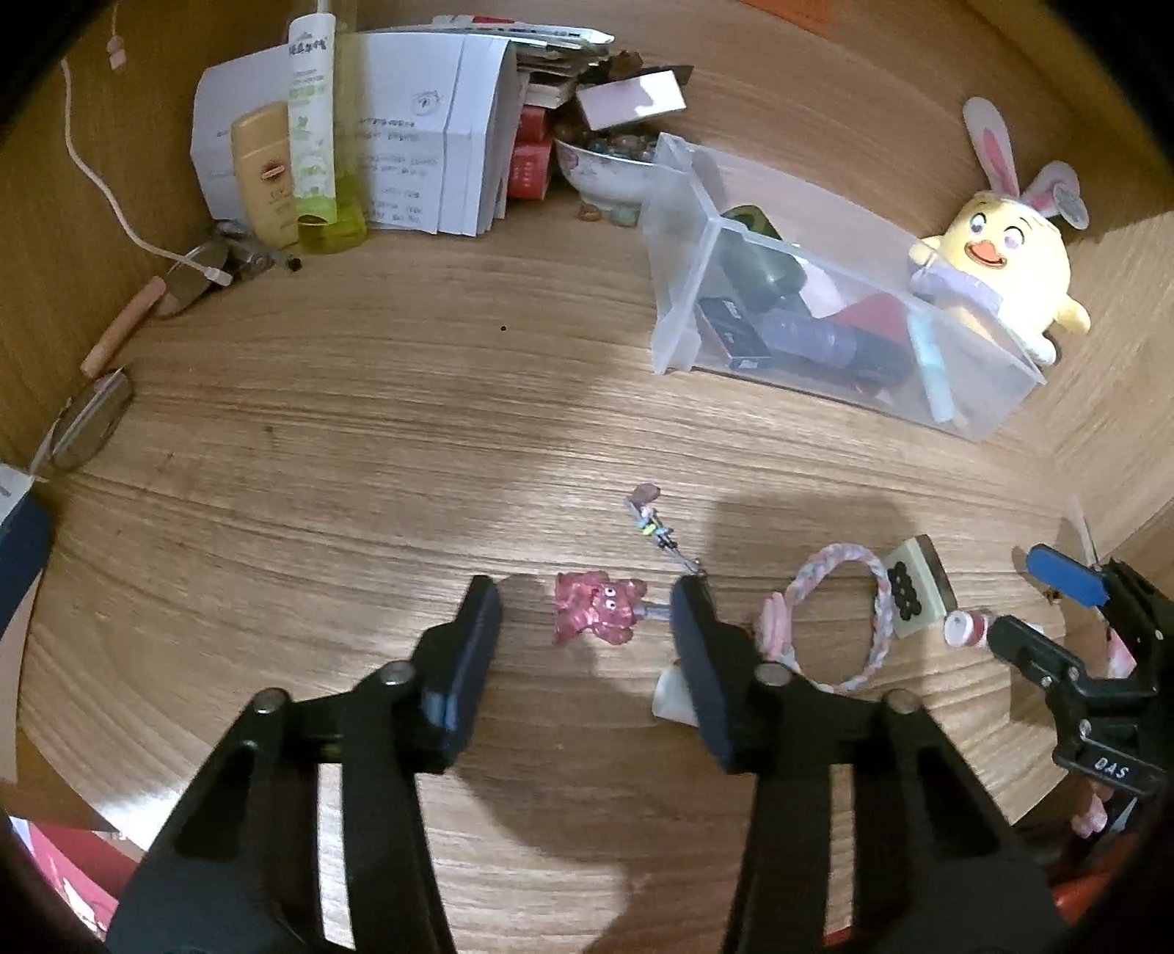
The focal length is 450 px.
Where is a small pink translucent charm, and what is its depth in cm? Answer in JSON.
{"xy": [601, 607], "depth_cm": 12.9}
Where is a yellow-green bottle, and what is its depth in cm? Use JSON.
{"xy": [332, 223], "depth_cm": 20.9}
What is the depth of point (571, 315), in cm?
21.4
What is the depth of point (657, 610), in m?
0.135
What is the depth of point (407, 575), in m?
0.127
